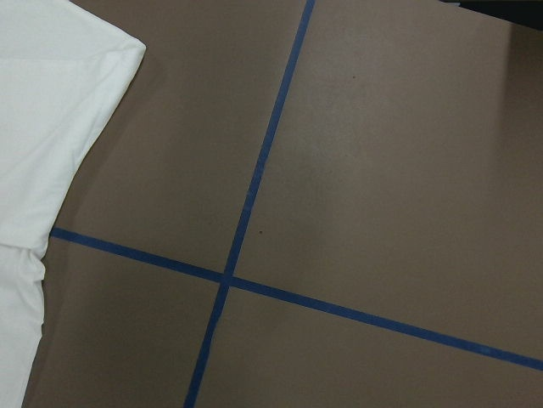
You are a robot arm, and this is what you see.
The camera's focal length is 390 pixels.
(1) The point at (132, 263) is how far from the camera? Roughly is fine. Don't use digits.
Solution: Four hundred millimetres.
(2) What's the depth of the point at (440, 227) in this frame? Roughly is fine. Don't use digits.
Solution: Four hundred thirty-two millimetres.
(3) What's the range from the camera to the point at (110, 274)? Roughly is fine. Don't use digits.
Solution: Three hundred ninety-six millimetres.
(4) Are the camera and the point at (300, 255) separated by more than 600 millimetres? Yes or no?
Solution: No.
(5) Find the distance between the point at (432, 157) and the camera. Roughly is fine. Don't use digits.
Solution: Four hundred forty-eight millimetres.
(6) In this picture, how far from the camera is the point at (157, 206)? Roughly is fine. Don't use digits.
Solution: Four hundred fourteen millimetres.
